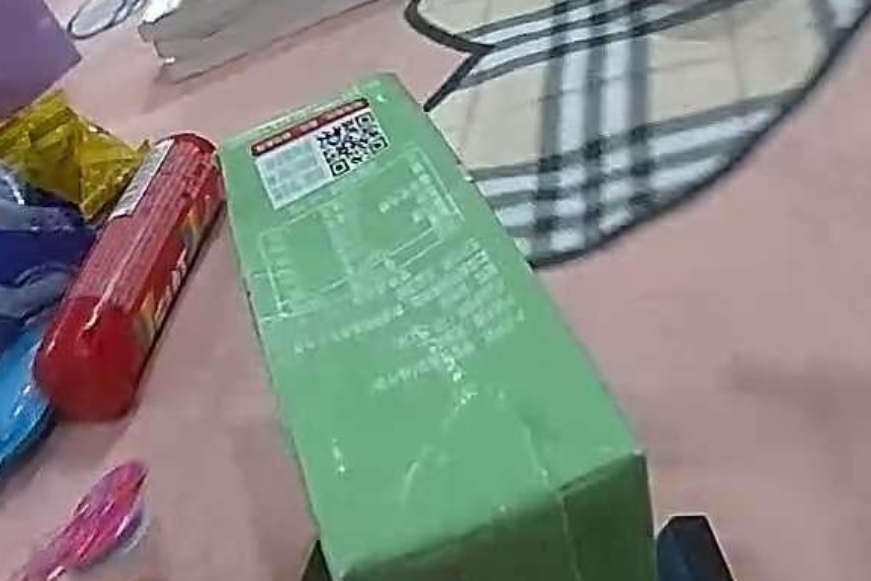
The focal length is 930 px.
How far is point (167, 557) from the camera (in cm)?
19.5
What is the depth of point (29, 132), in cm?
27.8
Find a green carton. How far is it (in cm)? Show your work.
Position in the image: (477, 475)
Endpoints: (302, 469), (575, 339)
Size in the image = sqrt((575 - 302)^2 + (469 - 339)^2) = 302 px
Physical size: about 3.1 cm
Distance from the camera = focal length * physical size / size in the image = 930 * 3.1 / 302 = 9.5 cm
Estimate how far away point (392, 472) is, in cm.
9.0
